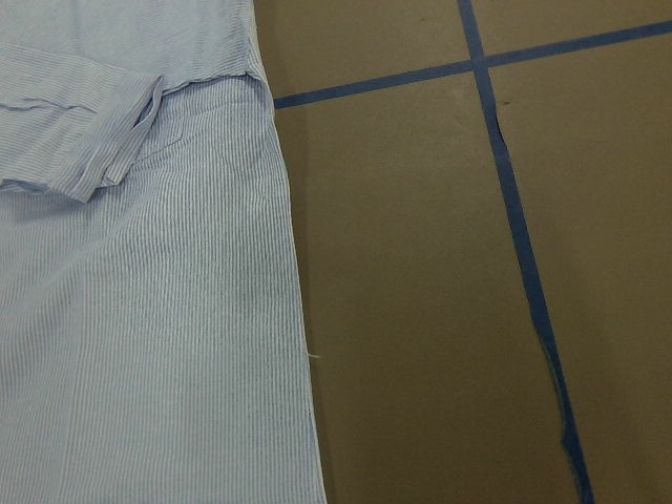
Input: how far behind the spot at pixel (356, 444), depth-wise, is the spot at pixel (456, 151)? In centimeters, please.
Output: 5.2 cm.
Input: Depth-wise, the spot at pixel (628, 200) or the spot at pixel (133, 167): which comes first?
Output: The spot at pixel (628, 200).
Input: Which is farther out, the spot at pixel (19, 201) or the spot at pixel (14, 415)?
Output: The spot at pixel (19, 201).
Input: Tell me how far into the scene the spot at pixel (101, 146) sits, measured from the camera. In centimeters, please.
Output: 36.1 cm.
